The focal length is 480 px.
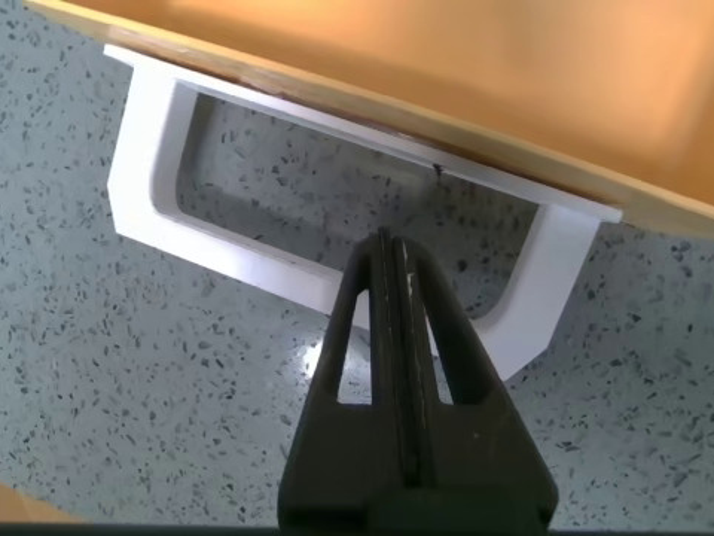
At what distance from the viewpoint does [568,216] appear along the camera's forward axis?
0.439 ft

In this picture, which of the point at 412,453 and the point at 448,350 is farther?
the point at 448,350

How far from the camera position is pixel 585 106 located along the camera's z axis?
0.522 ft

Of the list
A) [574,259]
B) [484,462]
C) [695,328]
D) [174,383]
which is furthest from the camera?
[174,383]

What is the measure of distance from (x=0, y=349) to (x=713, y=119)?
28.0cm

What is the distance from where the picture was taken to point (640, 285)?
165 millimetres

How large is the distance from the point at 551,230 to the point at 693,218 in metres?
0.035

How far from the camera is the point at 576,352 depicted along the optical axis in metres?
0.169

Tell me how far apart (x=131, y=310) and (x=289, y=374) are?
70 mm

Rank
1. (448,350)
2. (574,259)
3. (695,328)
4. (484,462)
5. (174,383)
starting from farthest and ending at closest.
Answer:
(174,383) → (695,328) → (574,259) → (448,350) → (484,462)

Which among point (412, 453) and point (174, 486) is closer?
point (412, 453)

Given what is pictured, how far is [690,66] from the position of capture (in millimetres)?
154

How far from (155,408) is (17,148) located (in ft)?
0.401

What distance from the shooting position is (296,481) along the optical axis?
0.227 feet

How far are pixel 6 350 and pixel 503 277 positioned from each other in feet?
0.685

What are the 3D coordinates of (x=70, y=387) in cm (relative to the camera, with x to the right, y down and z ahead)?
(-12.1, 5.1, 20.2)

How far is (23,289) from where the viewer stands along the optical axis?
20.2cm

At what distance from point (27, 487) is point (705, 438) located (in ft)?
0.891

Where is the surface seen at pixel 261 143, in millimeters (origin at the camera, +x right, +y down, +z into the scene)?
(-36, -47, 181)

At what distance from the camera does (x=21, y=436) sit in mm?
207

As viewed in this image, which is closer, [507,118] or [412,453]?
[412,453]

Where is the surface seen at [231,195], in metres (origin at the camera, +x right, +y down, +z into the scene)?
(-0.048, -0.028, 0.185)

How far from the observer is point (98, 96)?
0.625ft
